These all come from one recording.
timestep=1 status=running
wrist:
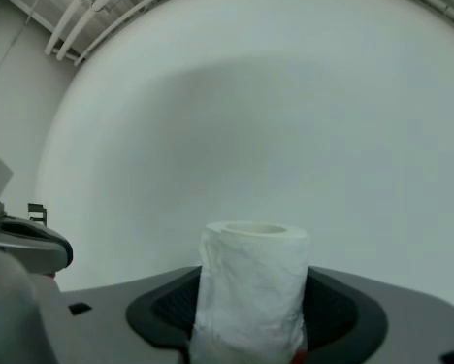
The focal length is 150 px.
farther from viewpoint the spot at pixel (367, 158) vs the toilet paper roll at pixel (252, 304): spot at pixel (367, 158)
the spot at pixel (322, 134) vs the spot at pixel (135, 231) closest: spot at pixel (322, 134)
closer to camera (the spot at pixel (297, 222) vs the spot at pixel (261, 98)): spot at pixel (297, 222)
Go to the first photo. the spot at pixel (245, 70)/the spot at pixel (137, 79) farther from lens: spot at pixel (137, 79)
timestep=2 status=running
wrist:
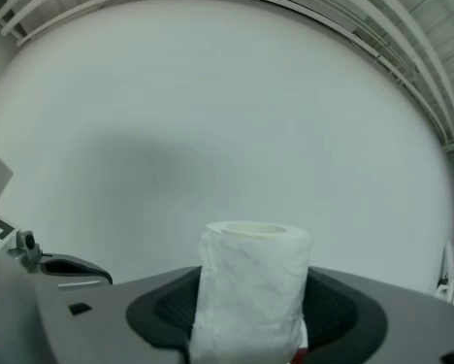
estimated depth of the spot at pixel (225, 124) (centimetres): 33.7
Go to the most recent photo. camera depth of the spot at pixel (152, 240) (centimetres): 26.9
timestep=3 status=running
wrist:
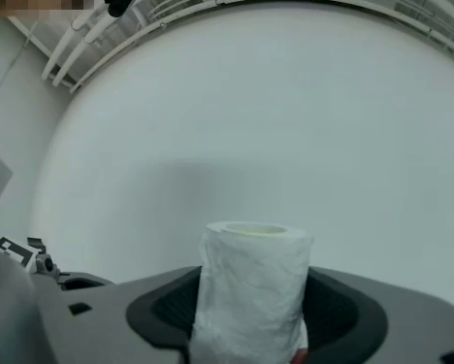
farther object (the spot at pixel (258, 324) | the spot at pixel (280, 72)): spot at pixel (280, 72)
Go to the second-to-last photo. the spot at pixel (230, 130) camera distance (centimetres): 33.4
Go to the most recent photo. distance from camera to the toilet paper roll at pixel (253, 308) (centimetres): 5.6
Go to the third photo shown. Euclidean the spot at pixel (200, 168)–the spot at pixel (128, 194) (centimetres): 17.8
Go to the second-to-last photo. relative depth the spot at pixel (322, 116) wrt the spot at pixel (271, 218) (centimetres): 8.4
